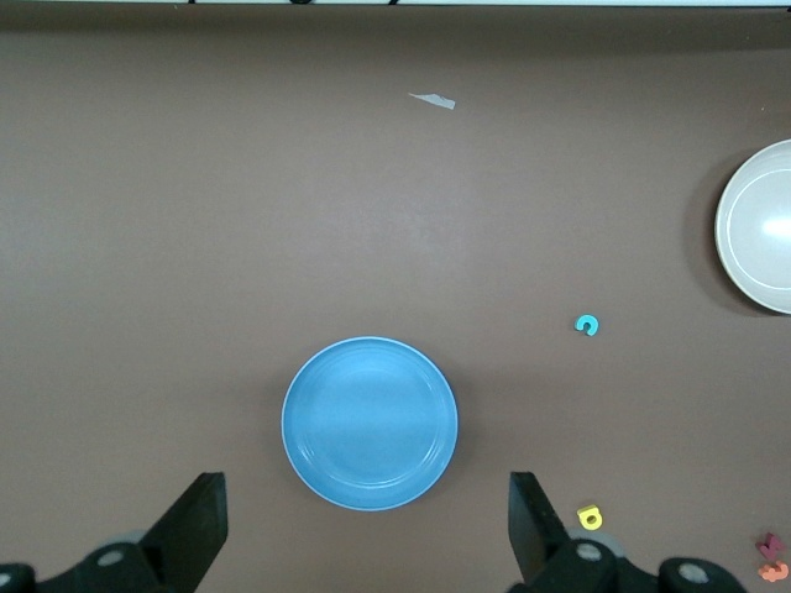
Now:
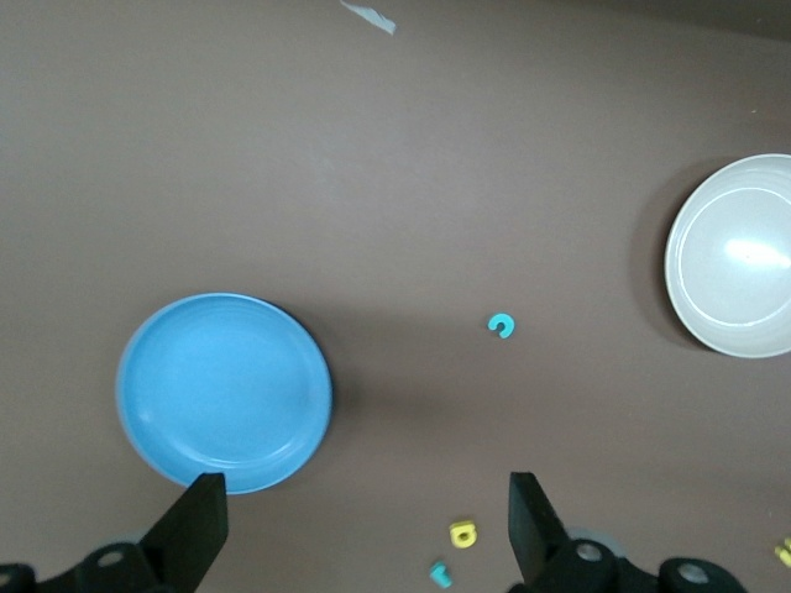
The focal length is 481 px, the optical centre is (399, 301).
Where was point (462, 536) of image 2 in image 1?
[590, 519]
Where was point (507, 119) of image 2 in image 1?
[557, 156]
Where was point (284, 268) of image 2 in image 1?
[398, 310]
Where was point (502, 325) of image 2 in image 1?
[588, 324]
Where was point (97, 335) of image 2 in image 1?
[254, 392]
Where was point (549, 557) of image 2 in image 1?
on the gripper
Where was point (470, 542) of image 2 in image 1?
[598, 524]
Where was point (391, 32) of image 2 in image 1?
[452, 108]
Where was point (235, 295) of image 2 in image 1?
[365, 338]
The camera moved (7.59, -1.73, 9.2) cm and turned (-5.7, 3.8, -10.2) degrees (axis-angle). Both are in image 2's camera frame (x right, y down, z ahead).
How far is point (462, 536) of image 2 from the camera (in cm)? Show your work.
In image 1: (590, 519)
Lens distortion: small
Corrected for the turn = (590, 519) rotated by (5.7, -3.8, 10.2) degrees = (513, 485)
Disparity in x = 513 - 462 = 51 px
Pixels from centre = 513 - 399 = 114 px
Depth = (focal length * move right - pixels from centre * move ahead) / disparity = (481 * 7.59 - 114 * 9.2) / 51 = (3650.79 - 1048.8) / 51 = 2601.99 / 51 = 51.0 cm
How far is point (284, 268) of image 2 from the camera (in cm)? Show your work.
In image 1: (398, 310)
Lens distortion: small
Corrected for the turn = (398, 310) rotated by (5.7, -3.8, 10.2) degrees = (369, 259)
Disparity in x = 369 - 284 = 85 px
Pixels from centre = 369 - 399 = -30 px
Depth = (focal length * move right - pixels from centre * move ahead) / disparity = (481 * 7.59 - (-30) * 9.2) / 85 = (3650.79 - (-276)) / 85 = 3926.79 / 85 = 46.2 cm
